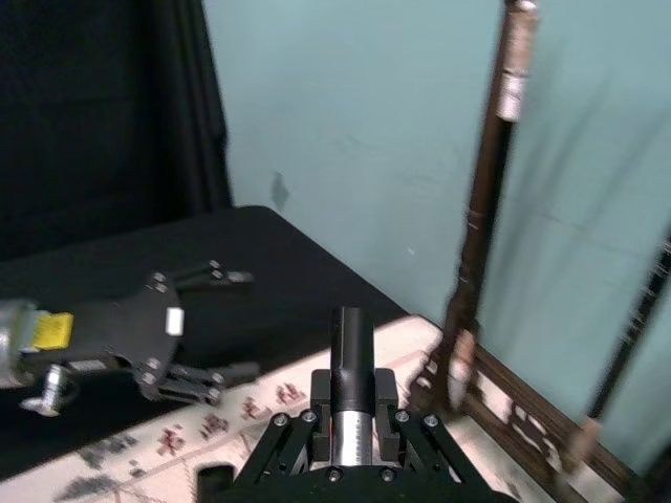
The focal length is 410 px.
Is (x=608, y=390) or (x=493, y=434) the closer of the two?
(x=608, y=390)

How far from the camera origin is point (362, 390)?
0.517ft

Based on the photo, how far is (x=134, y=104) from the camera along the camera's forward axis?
0.809 metres

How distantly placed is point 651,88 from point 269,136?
0.553m

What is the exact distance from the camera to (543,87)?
0.304 m

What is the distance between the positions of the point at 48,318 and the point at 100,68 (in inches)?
25.70

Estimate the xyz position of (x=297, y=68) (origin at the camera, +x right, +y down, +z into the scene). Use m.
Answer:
(-0.050, -0.256, 0.573)

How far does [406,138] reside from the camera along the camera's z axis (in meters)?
0.437

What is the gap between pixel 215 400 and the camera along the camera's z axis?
0.875ft

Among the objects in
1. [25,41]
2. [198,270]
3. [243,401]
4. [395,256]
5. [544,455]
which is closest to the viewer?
[544,455]

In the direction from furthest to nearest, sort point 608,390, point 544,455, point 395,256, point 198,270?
1. point 395,256
2. point 198,270
3. point 544,455
4. point 608,390

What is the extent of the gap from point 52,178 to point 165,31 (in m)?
0.345

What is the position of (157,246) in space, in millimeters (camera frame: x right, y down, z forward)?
(-280, -8, 659)

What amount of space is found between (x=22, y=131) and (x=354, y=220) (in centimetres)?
61.1

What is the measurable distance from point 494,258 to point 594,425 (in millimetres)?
196

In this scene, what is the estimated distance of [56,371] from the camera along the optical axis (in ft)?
0.853

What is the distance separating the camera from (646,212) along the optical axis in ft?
0.889

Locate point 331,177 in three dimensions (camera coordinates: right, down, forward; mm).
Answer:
(-1, -104, 579)

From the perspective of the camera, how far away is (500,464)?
32.8 centimetres

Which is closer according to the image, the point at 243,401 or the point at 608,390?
the point at 608,390

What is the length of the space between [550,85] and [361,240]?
1.008 feet

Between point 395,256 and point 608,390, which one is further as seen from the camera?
point 395,256

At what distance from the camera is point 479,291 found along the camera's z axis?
264 mm
